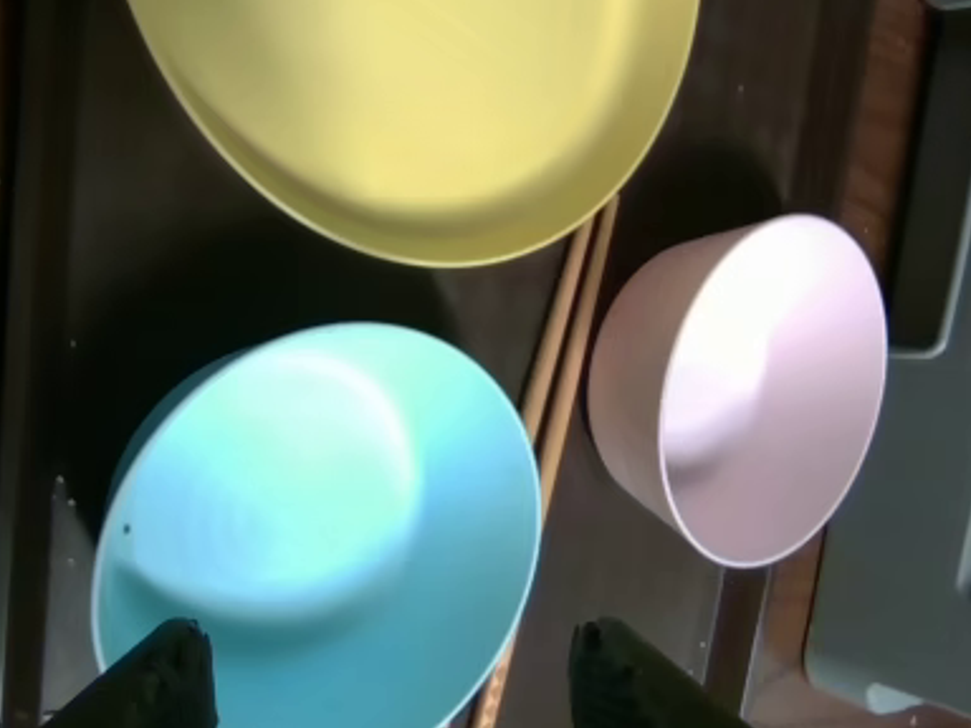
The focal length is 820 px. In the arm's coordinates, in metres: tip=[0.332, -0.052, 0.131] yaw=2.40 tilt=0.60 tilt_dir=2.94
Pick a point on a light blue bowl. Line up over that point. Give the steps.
Light blue bowl: pixel (324, 521)
Spot straight below the gripper: (112, 425)
Error right in the picture ≈ 0.060 m
Error up in the picture ≈ -0.036 m
Picture right, in the arm's axes = (cos(yaw), sin(yaw)) = (cos(2.40), sin(2.40)) = (-0.737, 0.675)
Picture up, in the arm's axes = (-sin(yaw), cos(yaw)) = (-0.675, -0.737)
Move = error right × picture right + error up × picture up = 0.060 × (-0.737, 0.675) + (-0.036) × (-0.675, -0.737) = (-0.020, 0.067) m
Goal = tip + move = (0.332, -0.052) + (-0.020, 0.067) = (0.312, 0.015) m
Length of the move = √((-0.020)² + 0.067²) = 0.070 m
Lined up already (within 0.02 m)? 0.070 ≥ 0.02, so no
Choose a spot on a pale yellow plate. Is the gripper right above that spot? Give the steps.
Pale yellow plate: pixel (421, 61)
Spot straight below the gripper: (112, 425)
Error right in the picture ≈ 0.091 m
Error up in the picture ≈ 0.099 m
Picture right, in the arm's axes = (cos(yaw), sin(yaw)) = (cos(2.40), sin(2.40)) = (-0.737, 0.675)
Picture up, in the arm's axes = (-sin(yaw), cos(yaw)) = (-0.675, -0.737)
Move = error right × picture right + error up × picture up = 0.091 × (-0.737, 0.675) + 0.099 × (-0.675, -0.737) = (-0.134, -0.012) m
Goal = tip + move = (0.332, -0.052) + (-0.134, -0.012) = (0.198, -0.064) m
Length of the move = √((-0.134)² + (-0.012)²) = 0.135 m
Lined up (within 0.02 m)? 0.135 ≥ 0.02, so no
